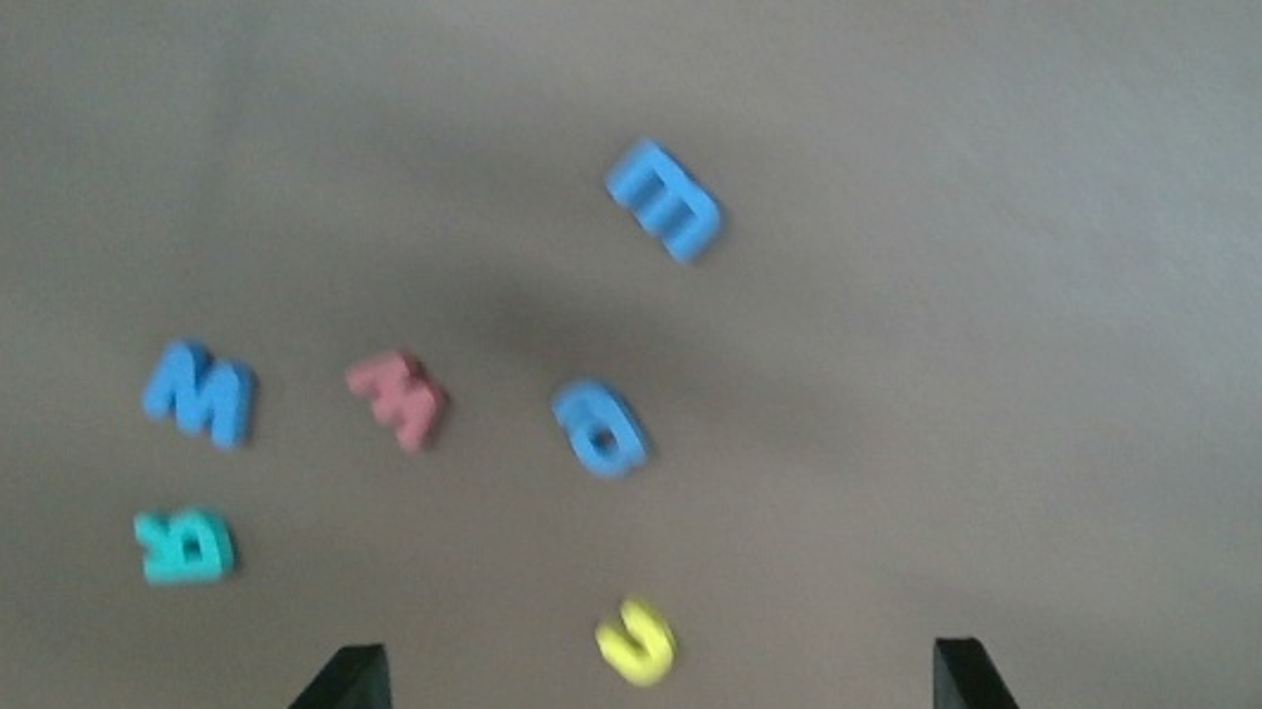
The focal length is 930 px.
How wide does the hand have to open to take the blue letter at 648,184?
Roughly 2.3 centimeters
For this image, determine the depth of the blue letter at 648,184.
Roughly 32.0 centimeters
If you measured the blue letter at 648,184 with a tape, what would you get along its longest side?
Roughly 4.0 centimeters
